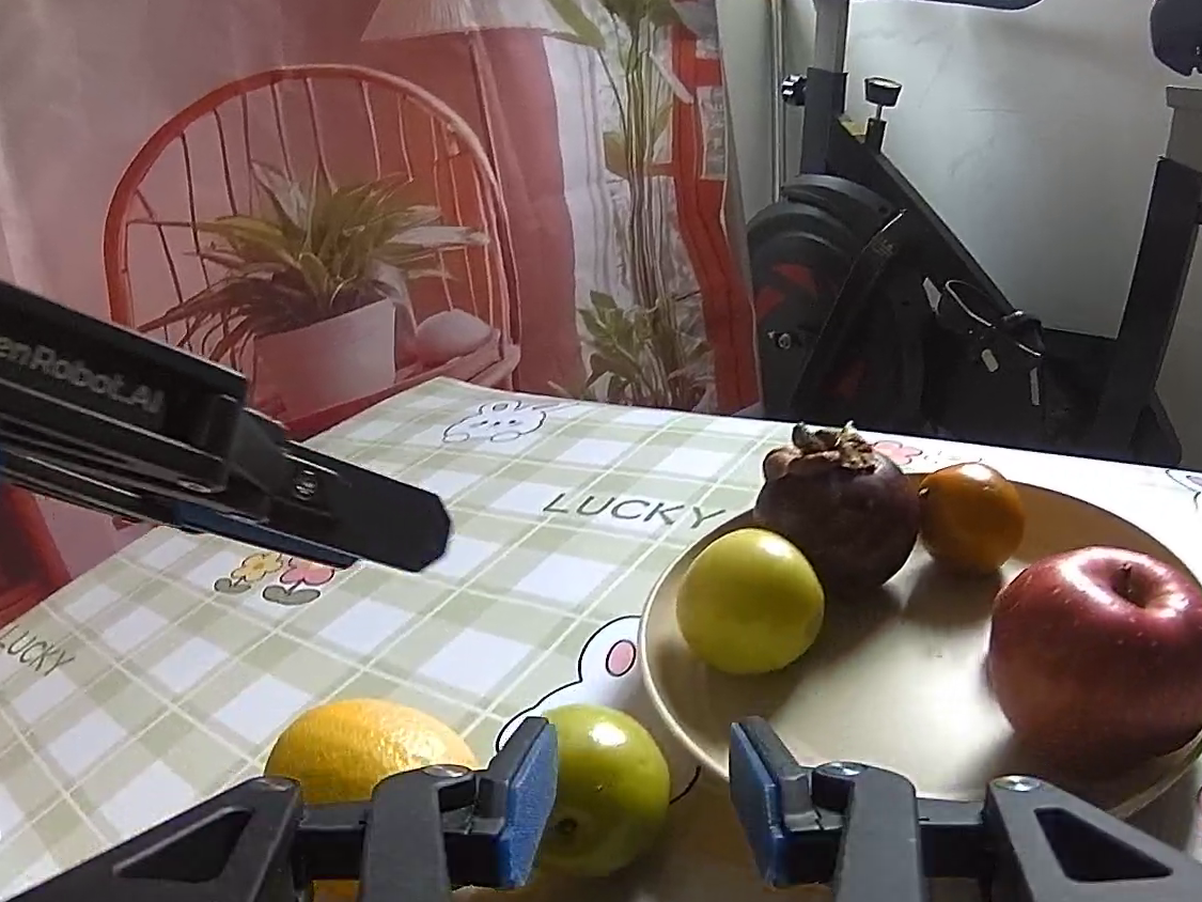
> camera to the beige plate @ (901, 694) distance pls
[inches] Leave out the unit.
9.6
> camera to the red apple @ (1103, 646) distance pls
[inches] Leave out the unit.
6.7
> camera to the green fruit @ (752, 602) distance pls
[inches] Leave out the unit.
9.5
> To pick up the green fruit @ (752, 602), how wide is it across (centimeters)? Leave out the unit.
4.7
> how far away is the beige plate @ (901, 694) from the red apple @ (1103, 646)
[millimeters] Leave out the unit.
83
